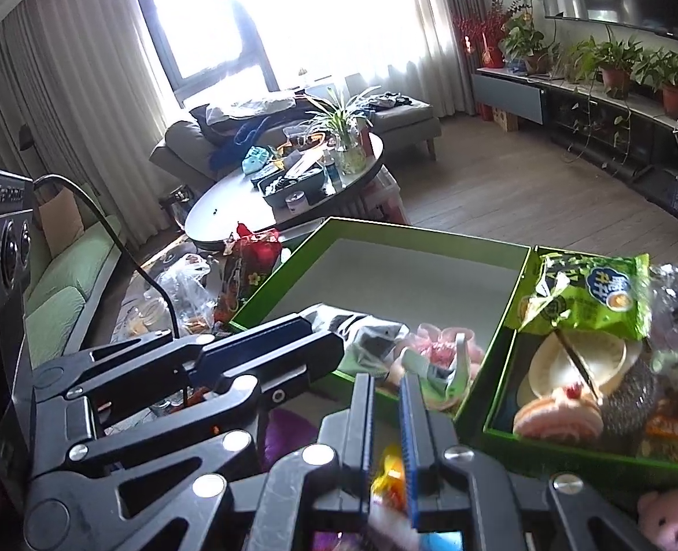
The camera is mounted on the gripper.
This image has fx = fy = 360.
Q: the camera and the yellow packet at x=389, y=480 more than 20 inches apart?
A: No
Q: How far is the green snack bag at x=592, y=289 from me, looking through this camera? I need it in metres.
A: The camera is 0.231 metres from the green snack bag at x=592, y=289.
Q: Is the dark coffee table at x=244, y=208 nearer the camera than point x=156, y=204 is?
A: Yes
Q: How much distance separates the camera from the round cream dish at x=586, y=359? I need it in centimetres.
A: Somewhere near 21.3 centimetres.
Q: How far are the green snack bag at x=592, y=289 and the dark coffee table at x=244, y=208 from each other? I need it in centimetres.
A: Around 104.3 centimetres.
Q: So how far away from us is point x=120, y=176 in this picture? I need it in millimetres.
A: About 2121 millimetres from the camera.
